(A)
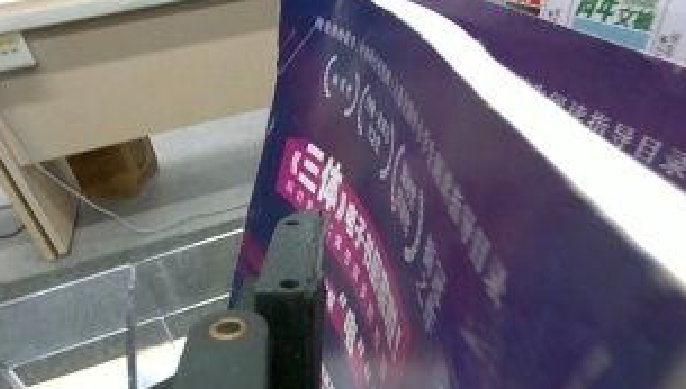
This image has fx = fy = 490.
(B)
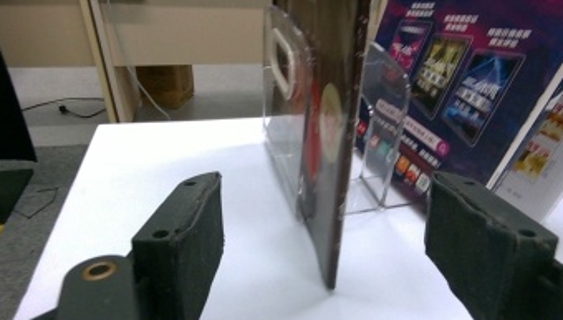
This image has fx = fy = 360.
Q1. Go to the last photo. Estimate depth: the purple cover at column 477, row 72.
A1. Roughly 27.0 centimetres from the viewpoint.

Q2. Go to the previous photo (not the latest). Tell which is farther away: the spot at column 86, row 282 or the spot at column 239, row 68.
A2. My answer is the spot at column 239, row 68.

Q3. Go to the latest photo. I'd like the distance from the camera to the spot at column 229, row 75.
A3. The depth is 237.9 centimetres.

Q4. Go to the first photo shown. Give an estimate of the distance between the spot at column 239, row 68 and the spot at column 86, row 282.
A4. It's about 125.6 centimetres.

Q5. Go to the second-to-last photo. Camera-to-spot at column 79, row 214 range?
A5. The spot at column 79, row 214 sits about 173.2 centimetres away.

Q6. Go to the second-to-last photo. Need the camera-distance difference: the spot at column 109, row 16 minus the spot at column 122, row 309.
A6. Something like 98.9 centimetres.

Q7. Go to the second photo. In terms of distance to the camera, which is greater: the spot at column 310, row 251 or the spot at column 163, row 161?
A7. That's the spot at column 163, row 161.

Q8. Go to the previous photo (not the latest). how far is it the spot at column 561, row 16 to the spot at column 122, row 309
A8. Best guess: 23.3 centimetres.

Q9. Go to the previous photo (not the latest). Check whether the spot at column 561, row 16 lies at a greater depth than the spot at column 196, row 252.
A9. nope

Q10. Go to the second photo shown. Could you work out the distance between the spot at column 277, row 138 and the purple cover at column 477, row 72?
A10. I'd say 17.7 centimetres.

